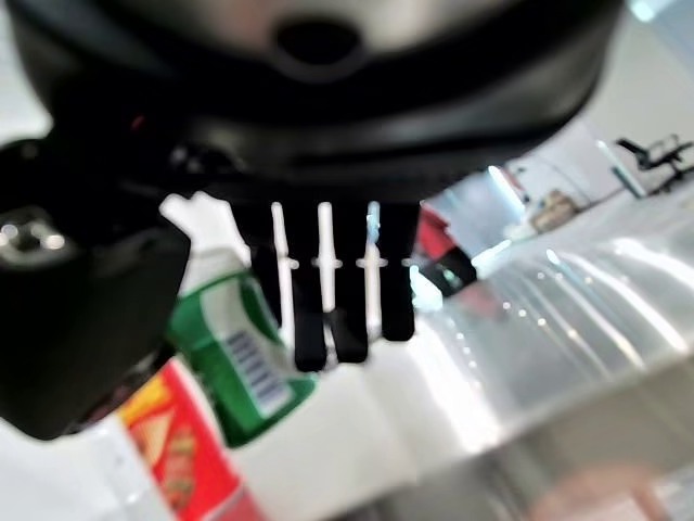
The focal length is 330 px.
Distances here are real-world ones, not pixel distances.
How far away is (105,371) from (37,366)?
1.3cm

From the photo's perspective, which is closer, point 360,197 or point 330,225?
point 360,197

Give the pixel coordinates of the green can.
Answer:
(244,357)

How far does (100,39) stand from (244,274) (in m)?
0.094

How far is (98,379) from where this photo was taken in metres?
0.070

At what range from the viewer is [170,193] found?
6.5cm

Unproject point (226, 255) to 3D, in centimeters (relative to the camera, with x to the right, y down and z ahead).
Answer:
(-4.8, -0.6, 13.2)

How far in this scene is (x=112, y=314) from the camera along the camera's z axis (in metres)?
0.066

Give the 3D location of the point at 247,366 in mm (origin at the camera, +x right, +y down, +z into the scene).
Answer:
(-37, 36, 124)

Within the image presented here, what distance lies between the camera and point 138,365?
0.078 metres

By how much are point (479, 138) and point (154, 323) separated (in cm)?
7.8

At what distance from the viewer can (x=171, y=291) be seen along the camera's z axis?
0.074m

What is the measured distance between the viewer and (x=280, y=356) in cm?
13.0

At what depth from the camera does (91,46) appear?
0.042 metres

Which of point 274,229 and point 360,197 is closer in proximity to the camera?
point 360,197

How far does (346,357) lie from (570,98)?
0.320 feet

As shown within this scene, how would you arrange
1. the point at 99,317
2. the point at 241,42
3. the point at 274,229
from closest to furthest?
the point at 241,42
the point at 99,317
the point at 274,229

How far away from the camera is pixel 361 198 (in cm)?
7.6
